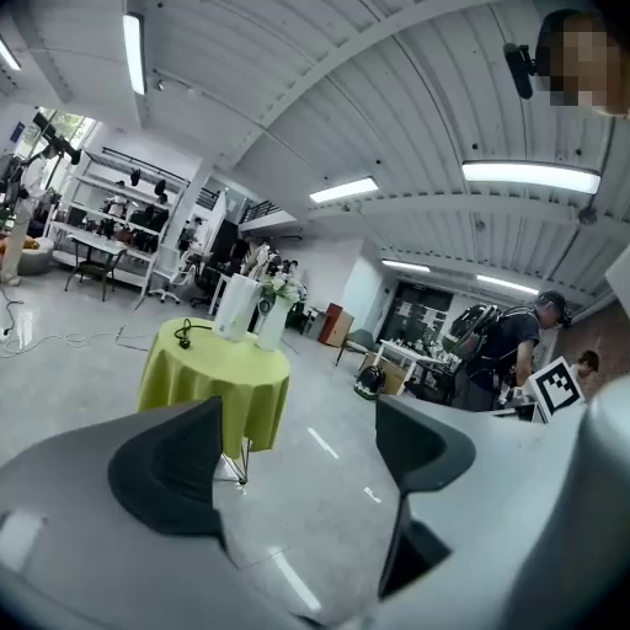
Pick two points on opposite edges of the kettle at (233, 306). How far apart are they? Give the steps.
True span ≈ 13.3 cm
Opposite edges: (221, 301), (252, 314)
Span in pixels = √((252 - 221)² + (314 - 301)²) = 34 px
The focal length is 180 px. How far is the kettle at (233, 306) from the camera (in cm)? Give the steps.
Distance = focal length × true span / span in pixels = 180 × 13.3 / 34 = 70.4 cm
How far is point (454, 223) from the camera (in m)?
2.187
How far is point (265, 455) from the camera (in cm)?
88.9
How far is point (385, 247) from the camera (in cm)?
424.3
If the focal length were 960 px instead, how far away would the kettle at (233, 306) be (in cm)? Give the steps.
Distance = focal length × true span / span in pixels = 960 × 13.3 / 34 = 375.5 cm
